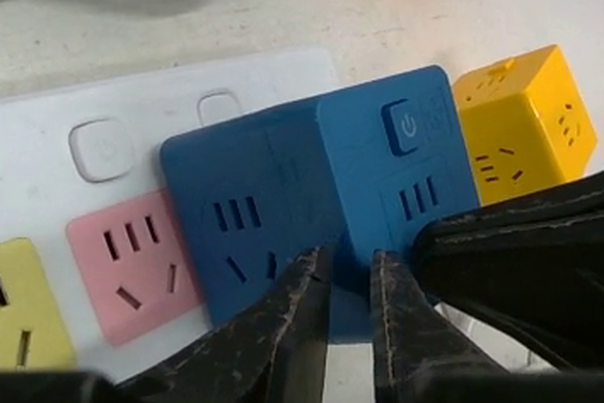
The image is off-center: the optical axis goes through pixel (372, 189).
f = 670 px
Input: What is the position of the blue cube plug in cm, measured from the camera along the axes x right, y down, z forward?
Output: (-1.2, -0.1, 15.1)
Input: From the gripper's fingertips, what is the position of the white power strip, in cm? Axes: x right, y down, z forward.
Output: (-7.9, -2.8, 0.5)
